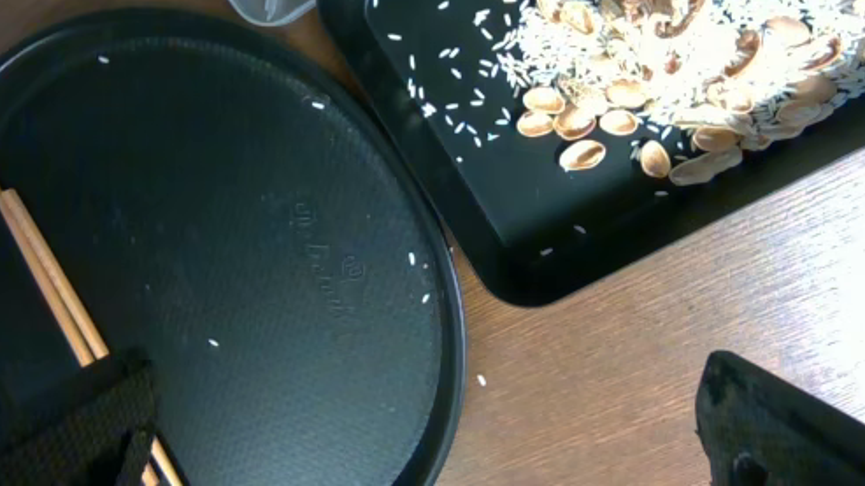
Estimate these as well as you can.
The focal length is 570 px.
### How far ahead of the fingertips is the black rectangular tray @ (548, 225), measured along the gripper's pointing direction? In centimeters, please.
About 18.4 cm, forward only.

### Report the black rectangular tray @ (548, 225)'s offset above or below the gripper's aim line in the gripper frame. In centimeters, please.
For the arm to point straight at the black rectangular tray @ (548, 225), its up/down shift in gripper coordinates is 7.7 cm down.

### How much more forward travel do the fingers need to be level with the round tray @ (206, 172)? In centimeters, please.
Estimated 22.7 cm.

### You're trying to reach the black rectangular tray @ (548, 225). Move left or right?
That's right.

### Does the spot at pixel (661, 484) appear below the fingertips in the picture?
Yes.

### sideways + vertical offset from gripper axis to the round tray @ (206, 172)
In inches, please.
To center the round tray @ (206, 172) on the tool axis, the gripper moves 5.1 in left and 2.7 in down.

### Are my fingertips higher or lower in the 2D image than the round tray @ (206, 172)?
In the 2D image, the fingertips appear lower than the round tray @ (206, 172).

